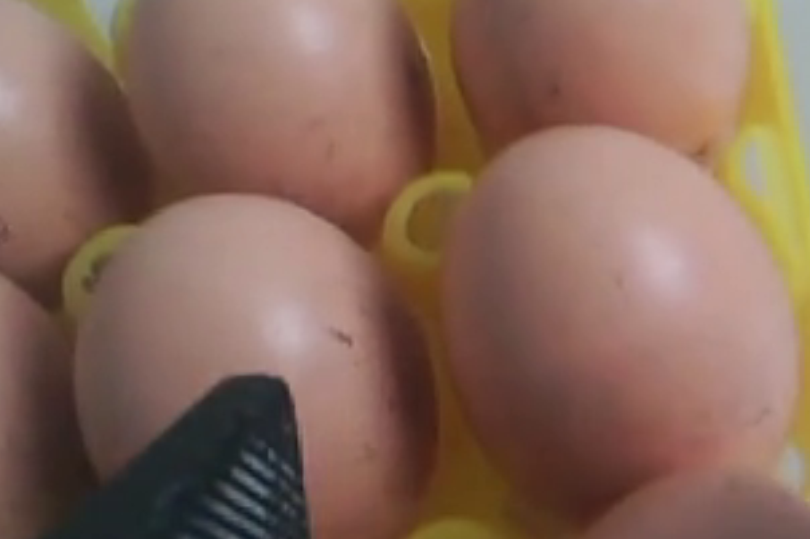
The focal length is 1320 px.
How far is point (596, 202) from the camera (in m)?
0.15
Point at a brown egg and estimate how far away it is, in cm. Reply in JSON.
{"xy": [615, 307], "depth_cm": 14.4}
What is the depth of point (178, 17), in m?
0.18
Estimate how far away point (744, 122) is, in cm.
18.2
